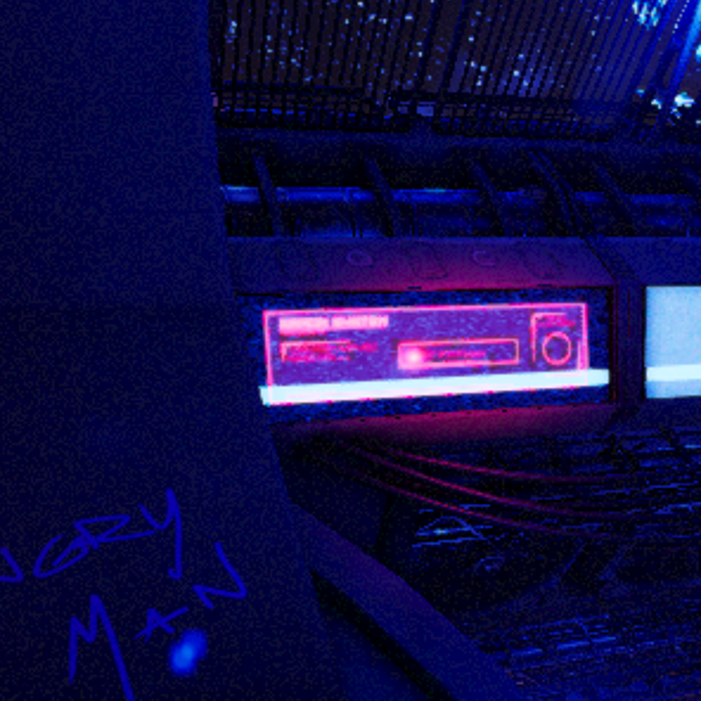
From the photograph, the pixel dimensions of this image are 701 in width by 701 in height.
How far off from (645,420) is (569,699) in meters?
17.8

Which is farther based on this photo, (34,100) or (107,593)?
(34,100)

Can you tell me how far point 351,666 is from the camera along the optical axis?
6909 millimetres

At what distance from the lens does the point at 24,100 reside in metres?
6.90

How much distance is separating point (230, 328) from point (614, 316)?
16.6ft

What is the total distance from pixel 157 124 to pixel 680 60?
7.96 metres

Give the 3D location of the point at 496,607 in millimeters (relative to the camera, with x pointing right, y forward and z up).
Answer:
(3894, 19597, -6914)

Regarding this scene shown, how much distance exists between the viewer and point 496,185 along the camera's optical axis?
1190cm

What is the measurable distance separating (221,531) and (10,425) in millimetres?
1745

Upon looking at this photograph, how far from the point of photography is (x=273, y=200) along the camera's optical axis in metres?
9.50

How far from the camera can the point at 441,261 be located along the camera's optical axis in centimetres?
914

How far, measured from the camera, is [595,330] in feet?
31.1

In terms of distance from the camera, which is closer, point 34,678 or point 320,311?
point 34,678

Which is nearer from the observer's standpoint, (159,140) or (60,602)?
(60,602)

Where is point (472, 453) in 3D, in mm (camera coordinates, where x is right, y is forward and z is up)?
(2094, 13134, -1847)

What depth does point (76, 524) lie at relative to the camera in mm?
4738

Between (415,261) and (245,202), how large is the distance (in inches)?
88.3

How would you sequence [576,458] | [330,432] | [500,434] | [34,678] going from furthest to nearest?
1. [576,458]
2. [500,434]
3. [330,432]
4. [34,678]

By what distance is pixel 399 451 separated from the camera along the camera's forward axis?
847cm

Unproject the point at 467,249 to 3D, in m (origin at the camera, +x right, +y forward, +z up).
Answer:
(1.37, 9.45, 1.11)

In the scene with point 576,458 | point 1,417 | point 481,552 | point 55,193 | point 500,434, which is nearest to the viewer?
point 1,417

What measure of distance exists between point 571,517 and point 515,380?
1804 mm

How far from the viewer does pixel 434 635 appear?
6.99 metres
